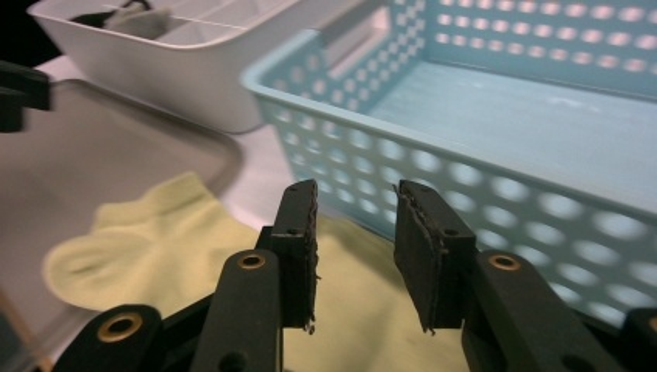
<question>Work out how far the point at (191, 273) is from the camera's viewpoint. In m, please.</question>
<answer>around 0.191 m</answer>
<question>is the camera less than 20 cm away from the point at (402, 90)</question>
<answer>no</answer>
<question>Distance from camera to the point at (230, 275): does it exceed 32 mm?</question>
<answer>yes</answer>
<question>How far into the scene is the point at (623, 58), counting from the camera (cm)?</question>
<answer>around 22.6 cm</answer>
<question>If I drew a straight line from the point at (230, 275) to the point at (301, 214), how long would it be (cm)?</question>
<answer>around 2.4 cm</answer>
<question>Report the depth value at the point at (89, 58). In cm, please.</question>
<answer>around 33.3 cm</answer>
